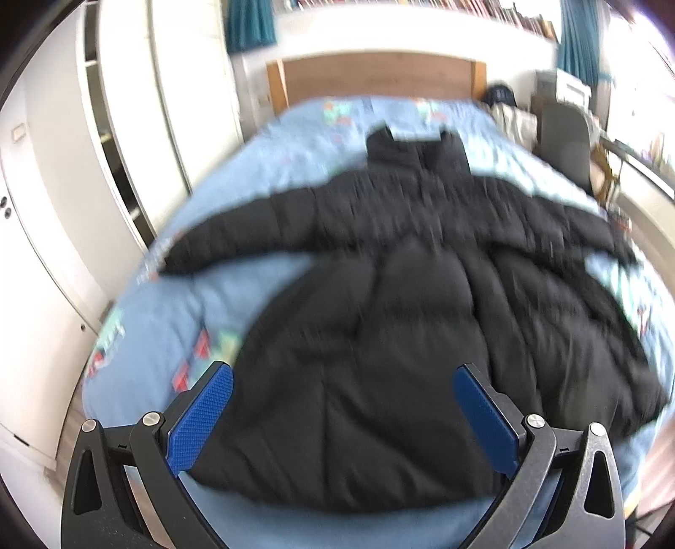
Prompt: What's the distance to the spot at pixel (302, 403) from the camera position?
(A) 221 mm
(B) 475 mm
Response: A

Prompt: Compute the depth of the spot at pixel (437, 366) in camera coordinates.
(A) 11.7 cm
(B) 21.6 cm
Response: B

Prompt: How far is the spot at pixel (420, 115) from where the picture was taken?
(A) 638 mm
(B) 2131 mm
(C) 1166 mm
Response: C

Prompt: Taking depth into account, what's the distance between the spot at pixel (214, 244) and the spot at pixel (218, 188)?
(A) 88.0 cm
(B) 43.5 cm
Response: B

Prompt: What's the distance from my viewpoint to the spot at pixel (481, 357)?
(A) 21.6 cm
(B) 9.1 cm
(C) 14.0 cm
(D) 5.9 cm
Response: A

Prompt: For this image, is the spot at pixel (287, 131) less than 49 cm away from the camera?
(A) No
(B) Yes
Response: A

